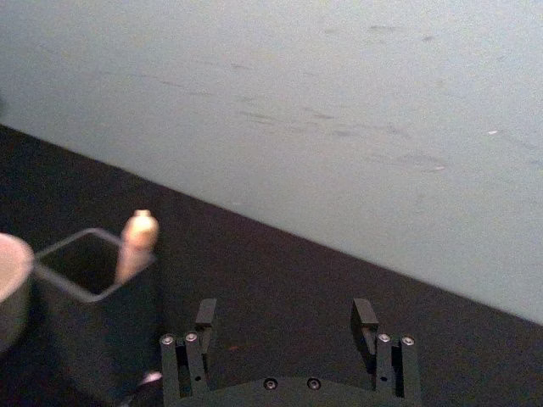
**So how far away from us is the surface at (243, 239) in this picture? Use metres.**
Roughly 0.470m from the viewpoint.

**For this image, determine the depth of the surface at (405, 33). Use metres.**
Close to 0.348m.

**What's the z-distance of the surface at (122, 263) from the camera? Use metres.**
0.219m or so.

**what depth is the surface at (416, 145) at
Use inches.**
Looks like 15.2in.

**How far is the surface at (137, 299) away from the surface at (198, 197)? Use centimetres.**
approx 35.2cm

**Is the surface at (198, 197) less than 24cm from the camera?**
Nope.

